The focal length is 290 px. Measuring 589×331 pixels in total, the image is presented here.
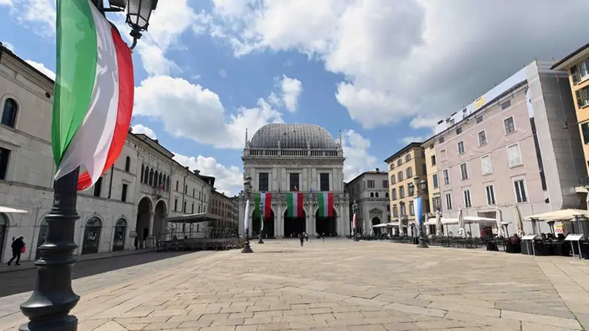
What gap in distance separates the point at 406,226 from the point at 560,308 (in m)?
44.6

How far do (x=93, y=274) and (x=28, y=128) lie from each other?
1170 cm

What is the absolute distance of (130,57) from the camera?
4.37 metres

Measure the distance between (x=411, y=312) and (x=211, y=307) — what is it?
13.3 ft

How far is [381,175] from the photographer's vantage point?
6184cm

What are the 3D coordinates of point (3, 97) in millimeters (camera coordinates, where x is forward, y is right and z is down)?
(16406, -16298, -3819)

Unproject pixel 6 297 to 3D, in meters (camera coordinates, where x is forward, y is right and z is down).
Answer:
(8.32, -8.20, 3.76)

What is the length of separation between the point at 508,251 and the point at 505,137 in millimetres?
14305

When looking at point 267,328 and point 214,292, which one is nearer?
point 267,328

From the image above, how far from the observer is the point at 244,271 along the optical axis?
11.8 metres

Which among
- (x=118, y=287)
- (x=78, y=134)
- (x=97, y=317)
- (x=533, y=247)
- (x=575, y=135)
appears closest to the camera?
(x=78, y=134)

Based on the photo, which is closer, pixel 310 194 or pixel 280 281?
pixel 280 281

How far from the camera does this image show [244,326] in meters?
4.95

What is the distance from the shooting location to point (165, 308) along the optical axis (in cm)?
623

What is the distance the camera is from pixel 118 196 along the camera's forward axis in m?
27.1

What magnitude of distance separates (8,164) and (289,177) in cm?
4714

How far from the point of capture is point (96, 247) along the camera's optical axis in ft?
79.9

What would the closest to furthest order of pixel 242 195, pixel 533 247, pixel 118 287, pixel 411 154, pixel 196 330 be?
pixel 196 330 < pixel 118 287 < pixel 533 247 < pixel 411 154 < pixel 242 195

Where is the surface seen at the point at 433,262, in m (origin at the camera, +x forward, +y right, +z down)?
(13.72, 6.50, 4.56)

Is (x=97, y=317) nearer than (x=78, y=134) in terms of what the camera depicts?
No

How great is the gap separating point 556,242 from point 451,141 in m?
21.7

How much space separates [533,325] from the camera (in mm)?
4777

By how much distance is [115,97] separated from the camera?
395 centimetres
